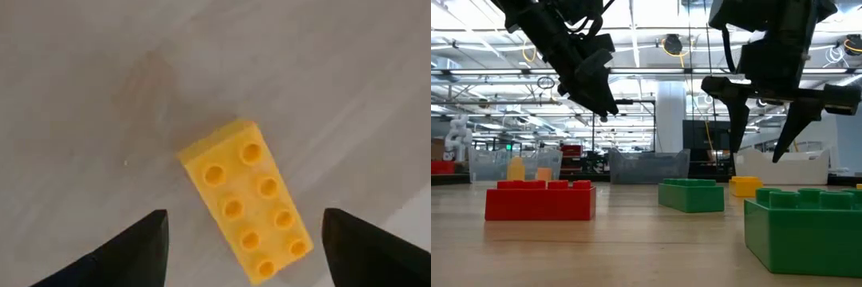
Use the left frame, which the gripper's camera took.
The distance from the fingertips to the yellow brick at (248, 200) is 28 millimetres.
